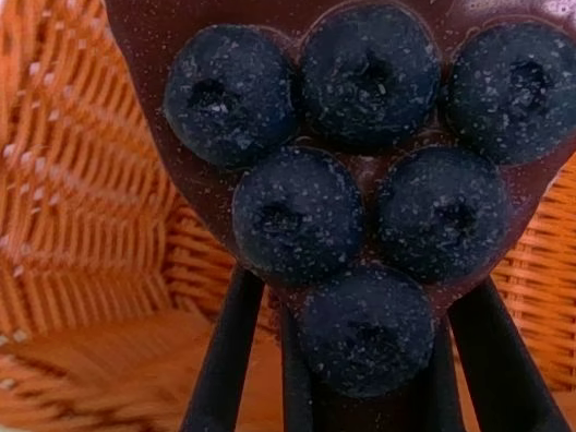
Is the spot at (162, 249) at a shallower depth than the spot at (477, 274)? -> no
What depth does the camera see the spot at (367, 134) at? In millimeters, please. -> 79
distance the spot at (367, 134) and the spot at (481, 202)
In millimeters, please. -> 15
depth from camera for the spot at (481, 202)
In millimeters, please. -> 78
